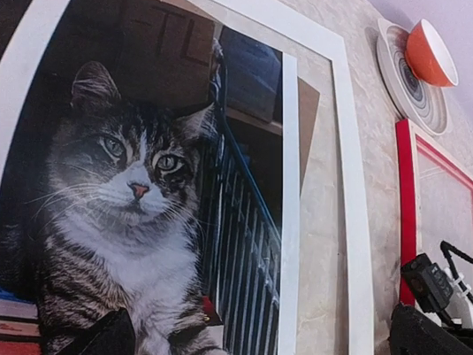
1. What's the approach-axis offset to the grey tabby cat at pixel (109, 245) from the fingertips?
6.1 centimeters.
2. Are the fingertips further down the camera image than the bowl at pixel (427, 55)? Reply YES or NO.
YES.
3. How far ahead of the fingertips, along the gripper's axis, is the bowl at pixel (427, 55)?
Roughly 35.0 centimeters.
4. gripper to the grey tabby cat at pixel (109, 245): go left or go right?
The answer is left.
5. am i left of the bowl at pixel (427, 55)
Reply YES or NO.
YES
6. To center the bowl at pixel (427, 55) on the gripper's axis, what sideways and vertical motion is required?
Shift 24.4 centimeters to the right and 7.5 centimeters up.
